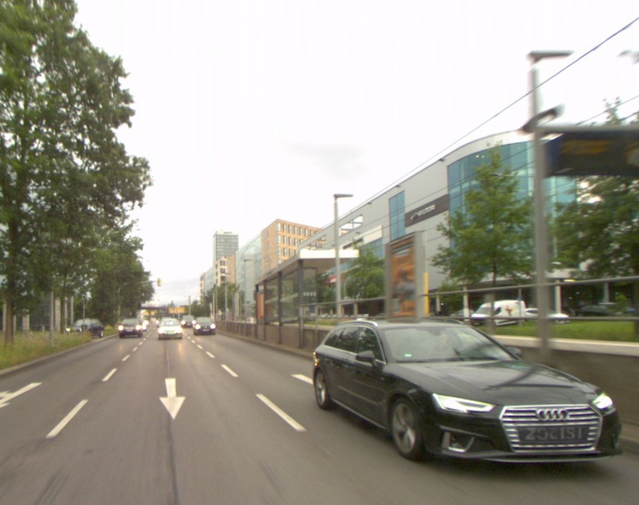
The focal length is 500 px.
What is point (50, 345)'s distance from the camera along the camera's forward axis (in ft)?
66.1

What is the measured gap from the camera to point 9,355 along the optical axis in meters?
15.2

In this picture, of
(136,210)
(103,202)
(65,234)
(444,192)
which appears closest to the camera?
(65,234)

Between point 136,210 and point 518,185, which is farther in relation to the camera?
point 518,185

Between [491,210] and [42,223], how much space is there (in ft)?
128

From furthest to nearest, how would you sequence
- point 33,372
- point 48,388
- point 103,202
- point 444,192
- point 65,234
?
point 444,192, point 103,202, point 65,234, point 33,372, point 48,388

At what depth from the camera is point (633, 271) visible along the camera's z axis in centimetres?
3653

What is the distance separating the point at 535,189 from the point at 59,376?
11983 millimetres

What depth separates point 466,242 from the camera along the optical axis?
43.0 m

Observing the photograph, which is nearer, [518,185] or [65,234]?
[65,234]

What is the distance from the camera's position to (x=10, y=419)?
705 centimetres

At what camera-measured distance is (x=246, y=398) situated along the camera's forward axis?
9649 mm

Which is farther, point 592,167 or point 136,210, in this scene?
point 136,210

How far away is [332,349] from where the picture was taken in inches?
331

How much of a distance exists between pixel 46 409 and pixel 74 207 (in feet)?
48.1

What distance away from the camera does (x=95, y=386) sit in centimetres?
1100

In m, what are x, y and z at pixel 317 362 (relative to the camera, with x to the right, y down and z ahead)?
(-0.12, 1.79, 8.43)

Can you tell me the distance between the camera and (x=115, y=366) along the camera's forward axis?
50.7ft

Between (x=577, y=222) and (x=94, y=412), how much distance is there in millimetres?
31189

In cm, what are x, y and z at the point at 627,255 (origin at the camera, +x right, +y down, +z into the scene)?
(1530, 51, 3328)

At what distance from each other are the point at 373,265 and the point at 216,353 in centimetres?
4978

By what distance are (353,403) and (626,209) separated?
29129 mm

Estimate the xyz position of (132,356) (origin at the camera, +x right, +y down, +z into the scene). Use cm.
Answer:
(-771, 424, 1934)
